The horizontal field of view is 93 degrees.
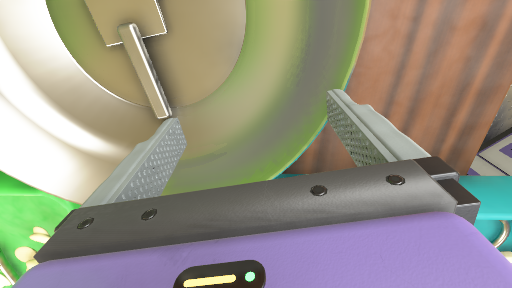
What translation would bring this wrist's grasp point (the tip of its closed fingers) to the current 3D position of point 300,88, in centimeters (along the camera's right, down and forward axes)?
(5.2, -4.3, 8.5)

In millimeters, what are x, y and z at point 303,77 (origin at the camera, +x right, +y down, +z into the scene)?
(52, -73, 267)

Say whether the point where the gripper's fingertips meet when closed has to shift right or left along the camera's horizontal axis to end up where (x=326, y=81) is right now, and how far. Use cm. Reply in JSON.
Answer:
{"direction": "right", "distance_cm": 7.1}

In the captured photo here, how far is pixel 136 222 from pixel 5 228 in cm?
60.2

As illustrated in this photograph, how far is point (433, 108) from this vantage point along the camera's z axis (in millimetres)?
340

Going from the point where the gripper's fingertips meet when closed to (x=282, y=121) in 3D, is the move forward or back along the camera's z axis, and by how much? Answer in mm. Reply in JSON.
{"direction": "forward", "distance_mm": 100}

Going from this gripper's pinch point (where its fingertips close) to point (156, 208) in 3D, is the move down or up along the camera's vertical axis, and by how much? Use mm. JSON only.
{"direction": "down", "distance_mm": 39}

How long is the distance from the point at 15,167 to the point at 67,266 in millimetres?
318

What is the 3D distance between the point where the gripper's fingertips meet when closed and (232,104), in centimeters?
14.6

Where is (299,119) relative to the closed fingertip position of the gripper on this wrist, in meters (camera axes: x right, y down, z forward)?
(0.049, -0.008, 0.078)

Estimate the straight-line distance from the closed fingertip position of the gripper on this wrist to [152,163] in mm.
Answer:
80

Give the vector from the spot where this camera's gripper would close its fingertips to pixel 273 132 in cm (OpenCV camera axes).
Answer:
(2.3, 0.5, 10.6)

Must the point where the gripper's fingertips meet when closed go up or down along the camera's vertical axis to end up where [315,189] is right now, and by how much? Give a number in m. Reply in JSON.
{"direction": "down", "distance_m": 0.032}

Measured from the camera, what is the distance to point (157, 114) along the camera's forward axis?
325 millimetres

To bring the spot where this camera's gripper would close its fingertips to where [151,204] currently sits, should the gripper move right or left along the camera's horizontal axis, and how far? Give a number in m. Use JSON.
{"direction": "left", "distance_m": 0.031}

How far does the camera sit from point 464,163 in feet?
1.253

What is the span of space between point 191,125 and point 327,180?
29.4cm

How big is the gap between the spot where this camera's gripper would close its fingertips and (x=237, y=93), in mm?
144

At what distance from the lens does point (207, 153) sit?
1.105ft

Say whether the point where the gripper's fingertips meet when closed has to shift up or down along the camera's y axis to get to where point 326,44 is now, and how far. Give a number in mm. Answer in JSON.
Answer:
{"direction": "up", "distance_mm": 77}
